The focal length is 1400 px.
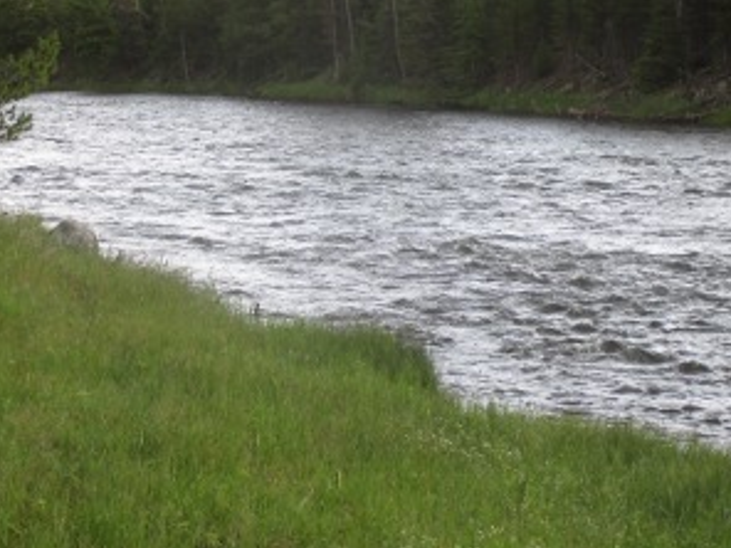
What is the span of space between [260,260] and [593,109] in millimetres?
44631

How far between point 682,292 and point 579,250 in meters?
4.11

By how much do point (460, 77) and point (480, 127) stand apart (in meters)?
20.4

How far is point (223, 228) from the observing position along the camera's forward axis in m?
27.3

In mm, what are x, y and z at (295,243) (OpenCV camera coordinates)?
(-1258, -557, 25434)

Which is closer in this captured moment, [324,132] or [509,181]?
[509,181]

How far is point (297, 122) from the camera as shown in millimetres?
61926

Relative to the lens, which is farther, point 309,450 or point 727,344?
point 727,344

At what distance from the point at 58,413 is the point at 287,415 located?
175 centimetres

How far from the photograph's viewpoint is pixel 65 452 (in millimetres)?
8578

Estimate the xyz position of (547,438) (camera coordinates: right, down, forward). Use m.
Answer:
(1.49, 1.35, 11.42)

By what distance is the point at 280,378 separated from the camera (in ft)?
38.3

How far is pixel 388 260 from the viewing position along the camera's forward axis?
23343mm

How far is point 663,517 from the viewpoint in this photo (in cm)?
979

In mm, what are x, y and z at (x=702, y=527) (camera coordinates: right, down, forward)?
(2313, 1738, 9485)

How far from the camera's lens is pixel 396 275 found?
71.8 feet

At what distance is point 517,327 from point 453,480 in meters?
8.82

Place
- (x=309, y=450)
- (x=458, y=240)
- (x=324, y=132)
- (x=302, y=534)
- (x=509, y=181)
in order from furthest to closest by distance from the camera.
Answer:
(x=324, y=132) → (x=509, y=181) → (x=458, y=240) → (x=309, y=450) → (x=302, y=534)

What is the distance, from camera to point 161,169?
128 feet

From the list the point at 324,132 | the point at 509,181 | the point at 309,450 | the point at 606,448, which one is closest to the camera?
the point at 309,450

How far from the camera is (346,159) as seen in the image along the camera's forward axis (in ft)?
140

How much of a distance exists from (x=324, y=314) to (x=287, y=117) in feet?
158

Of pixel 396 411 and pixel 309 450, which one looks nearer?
pixel 309 450
